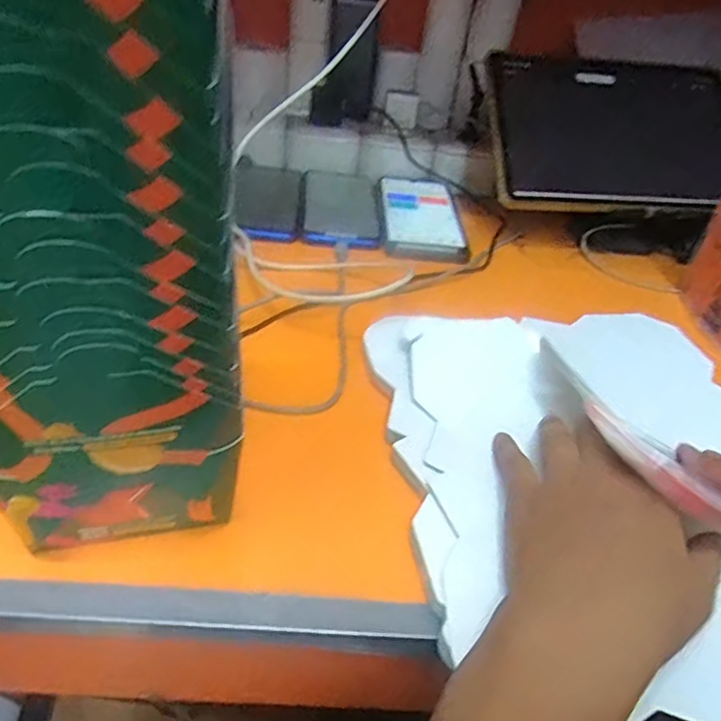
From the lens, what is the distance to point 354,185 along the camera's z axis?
0.653 m

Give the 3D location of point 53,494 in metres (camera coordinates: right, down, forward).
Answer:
(-0.118, 0.052, 0.233)

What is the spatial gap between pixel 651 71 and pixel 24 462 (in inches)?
28.00

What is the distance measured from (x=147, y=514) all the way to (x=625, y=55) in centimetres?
73.1

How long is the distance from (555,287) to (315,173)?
0.276 m

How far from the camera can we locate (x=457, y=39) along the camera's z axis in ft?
2.232

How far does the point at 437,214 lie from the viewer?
59.6cm

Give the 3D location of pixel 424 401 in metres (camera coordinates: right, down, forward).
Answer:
(0.038, 0.024, 0.358)

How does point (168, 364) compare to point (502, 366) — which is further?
point (502, 366)

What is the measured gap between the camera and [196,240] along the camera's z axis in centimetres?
17.8

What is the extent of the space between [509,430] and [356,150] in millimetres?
433

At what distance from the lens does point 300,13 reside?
677 mm

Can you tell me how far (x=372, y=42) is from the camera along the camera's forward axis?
698 mm

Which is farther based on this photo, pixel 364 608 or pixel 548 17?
pixel 548 17

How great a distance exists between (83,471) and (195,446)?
0.041m

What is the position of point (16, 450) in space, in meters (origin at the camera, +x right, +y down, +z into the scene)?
(-0.120, 0.031, 0.212)

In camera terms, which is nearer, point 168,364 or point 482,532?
point 168,364

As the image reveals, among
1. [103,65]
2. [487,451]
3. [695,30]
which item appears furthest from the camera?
[695,30]

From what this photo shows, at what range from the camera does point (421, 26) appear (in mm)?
683

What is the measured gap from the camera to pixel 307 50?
70.1 cm

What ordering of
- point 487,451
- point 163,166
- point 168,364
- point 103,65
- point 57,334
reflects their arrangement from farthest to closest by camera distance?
1. point 487,451
2. point 168,364
3. point 57,334
4. point 163,166
5. point 103,65

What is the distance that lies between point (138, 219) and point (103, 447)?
9.6 centimetres

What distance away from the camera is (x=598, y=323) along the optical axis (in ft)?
1.526
